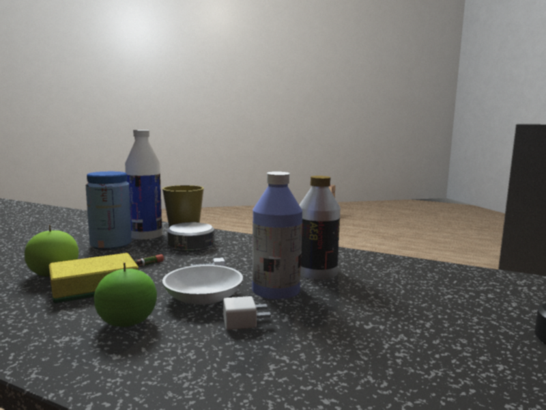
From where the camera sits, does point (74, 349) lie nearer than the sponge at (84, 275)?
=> yes
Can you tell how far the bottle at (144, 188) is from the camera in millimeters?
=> 813
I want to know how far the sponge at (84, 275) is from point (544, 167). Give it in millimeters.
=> 2077
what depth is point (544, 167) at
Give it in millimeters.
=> 1960
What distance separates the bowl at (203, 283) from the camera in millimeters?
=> 592
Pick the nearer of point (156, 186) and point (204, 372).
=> point (204, 372)
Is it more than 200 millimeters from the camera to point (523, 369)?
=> yes
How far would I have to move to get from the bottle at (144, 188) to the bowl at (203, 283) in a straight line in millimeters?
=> 302
